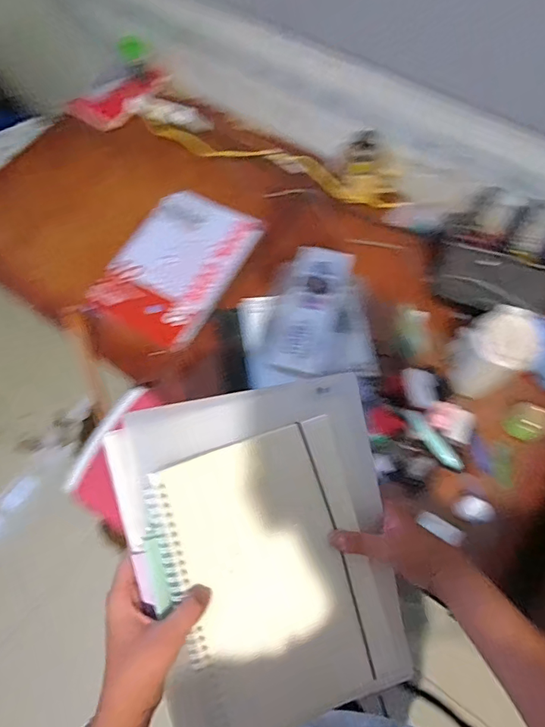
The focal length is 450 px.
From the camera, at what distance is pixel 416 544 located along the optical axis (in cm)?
43.1

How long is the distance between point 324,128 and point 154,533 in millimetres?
962

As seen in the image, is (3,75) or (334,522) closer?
(334,522)

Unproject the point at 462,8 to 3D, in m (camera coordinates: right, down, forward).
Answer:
(0.291, -0.543, 0.711)

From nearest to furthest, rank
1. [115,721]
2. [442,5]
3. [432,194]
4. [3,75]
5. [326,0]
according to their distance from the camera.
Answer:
[115,721] → [442,5] → [326,0] → [432,194] → [3,75]

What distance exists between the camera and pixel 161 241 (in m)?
0.976

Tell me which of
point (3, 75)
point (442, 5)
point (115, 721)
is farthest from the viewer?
point (3, 75)

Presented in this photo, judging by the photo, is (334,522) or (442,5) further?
(442,5)

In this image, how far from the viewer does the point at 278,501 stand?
16.45 inches

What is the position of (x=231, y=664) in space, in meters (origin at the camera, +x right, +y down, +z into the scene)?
(-0.036, 0.264, 0.388)

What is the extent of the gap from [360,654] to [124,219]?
0.971m

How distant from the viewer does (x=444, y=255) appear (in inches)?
35.39

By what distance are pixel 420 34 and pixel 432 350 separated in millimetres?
536

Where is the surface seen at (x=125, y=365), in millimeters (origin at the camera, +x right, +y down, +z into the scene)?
(-288, 4, 890)

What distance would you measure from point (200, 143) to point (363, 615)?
1006 mm

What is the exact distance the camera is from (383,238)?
945 millimetres

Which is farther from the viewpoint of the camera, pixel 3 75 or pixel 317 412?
pixel 3 75

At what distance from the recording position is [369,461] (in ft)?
1.481

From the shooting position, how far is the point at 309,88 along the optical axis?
0.989 metres

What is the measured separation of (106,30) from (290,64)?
2.176 feet

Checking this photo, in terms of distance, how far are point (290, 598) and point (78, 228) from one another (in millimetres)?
915

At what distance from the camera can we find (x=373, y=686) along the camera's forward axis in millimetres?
419

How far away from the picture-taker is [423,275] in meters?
0.913
